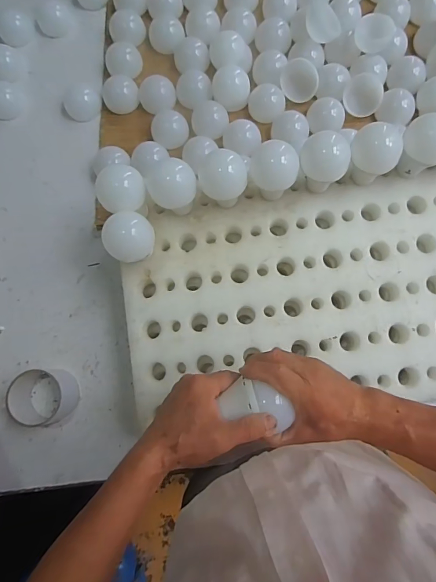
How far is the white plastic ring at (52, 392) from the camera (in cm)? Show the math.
Endpoints: (5, 398), (80, 398)
Physical size ~ 11.4 cm
Size in pixels = 80 - 5 = 75 px
Focal length ~ 380 px
Distance = focal length * physical size / size in pixels = 380 * 11.4 / 75 = 57.8 cm
